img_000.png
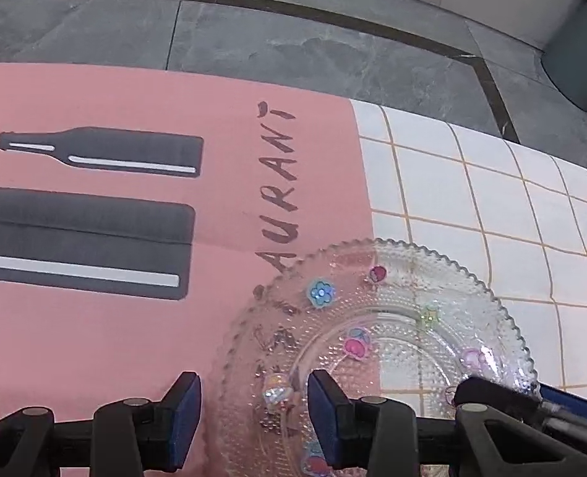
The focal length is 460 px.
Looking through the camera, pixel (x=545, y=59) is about 1251 mm away.
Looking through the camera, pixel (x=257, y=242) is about 206 mm away.
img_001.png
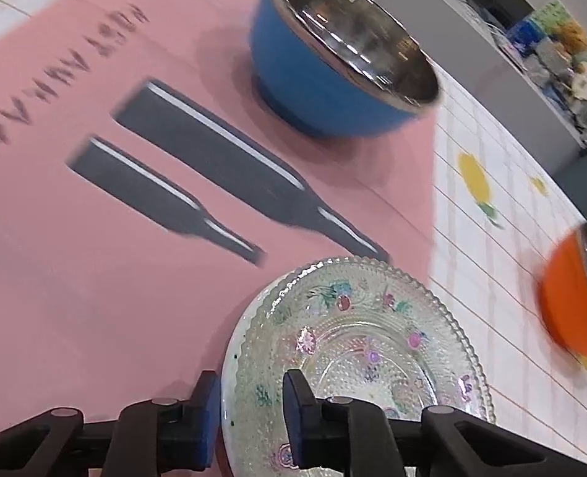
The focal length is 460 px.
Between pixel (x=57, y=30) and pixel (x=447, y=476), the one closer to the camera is pixel (x=447, y=476).
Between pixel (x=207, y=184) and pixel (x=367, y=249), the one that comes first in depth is pixel (x=207, y=184).
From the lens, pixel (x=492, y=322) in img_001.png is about 318 mm away.
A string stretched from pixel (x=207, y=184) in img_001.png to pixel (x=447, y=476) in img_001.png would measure 183 mm.
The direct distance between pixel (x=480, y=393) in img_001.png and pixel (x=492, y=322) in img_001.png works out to 121 mm.
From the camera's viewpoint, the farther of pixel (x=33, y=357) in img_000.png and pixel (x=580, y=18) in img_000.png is pixel (x=580, y=18) in img_000.png.
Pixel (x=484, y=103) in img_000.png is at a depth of 1013 mm.
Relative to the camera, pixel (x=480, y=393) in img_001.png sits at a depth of 211 mm.
